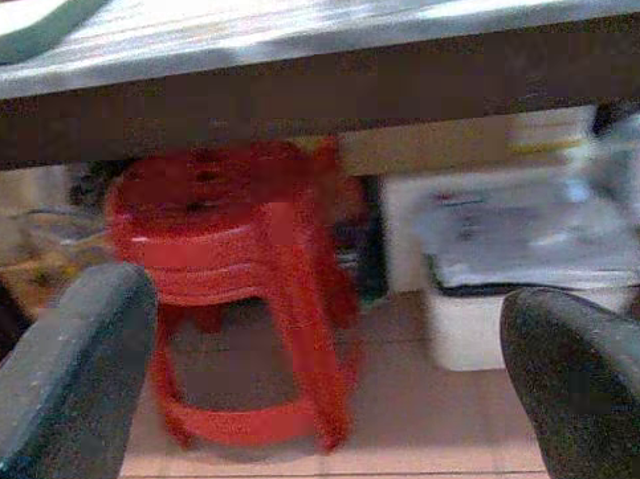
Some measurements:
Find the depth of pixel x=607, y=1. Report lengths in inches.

Pixel x=607, y=1 sits about 14.1 inches away.

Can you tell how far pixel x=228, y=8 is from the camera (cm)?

Looks like 46.3 centimeters.

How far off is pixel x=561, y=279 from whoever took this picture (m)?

About 0.819 meters.

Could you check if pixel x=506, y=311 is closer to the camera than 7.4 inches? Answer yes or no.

yes

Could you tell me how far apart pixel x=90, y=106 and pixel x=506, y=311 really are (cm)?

Best guess: 40.6 centimeters.

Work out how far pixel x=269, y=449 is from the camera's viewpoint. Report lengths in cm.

Estimated at 91.1 centimeters.

